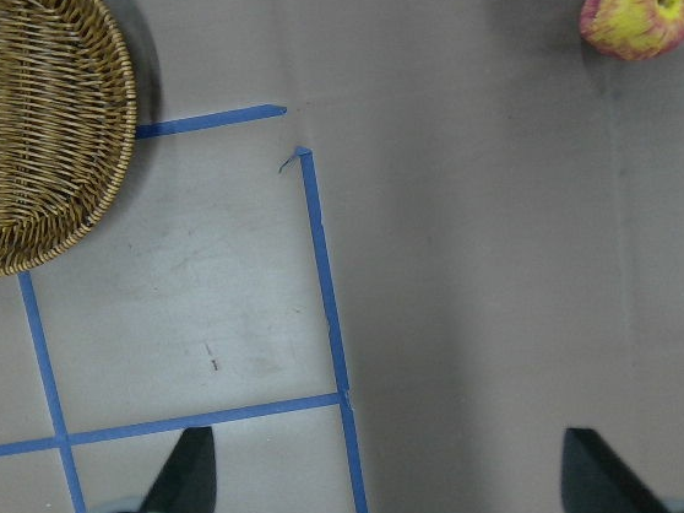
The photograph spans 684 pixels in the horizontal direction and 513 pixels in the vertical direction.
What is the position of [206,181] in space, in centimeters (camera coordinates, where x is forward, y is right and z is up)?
(44.5, -10.5, 5.9)

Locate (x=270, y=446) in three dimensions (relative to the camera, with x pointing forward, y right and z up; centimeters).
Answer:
(48.3, -6.1, -16.0)

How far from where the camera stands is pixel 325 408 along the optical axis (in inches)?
18.81

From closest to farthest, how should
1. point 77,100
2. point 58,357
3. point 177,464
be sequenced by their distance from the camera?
point 177,464, point 77,100, point 58,357

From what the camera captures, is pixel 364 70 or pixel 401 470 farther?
pixel 401 470

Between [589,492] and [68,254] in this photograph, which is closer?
[589,492]

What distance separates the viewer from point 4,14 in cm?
41.9

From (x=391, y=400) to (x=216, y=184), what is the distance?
227mm

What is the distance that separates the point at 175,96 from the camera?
434mm

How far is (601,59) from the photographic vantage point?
1.424ft

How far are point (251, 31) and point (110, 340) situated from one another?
0.882 ft

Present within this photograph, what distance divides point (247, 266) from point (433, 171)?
0.542ft

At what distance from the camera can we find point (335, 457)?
48.5 centimetres

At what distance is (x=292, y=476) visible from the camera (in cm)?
48.8

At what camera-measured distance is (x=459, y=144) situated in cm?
44.3

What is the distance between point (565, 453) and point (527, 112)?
1.156ft

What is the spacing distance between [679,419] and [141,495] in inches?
18.27

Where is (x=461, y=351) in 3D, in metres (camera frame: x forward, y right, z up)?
(0.471, 0.098, -0.078)

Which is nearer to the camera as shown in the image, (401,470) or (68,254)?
(68,254)

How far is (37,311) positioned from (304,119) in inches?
10.42

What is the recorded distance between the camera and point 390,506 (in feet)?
1.619

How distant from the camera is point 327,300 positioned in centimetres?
46.2

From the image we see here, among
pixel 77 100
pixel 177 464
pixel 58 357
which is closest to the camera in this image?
pixel 177 464
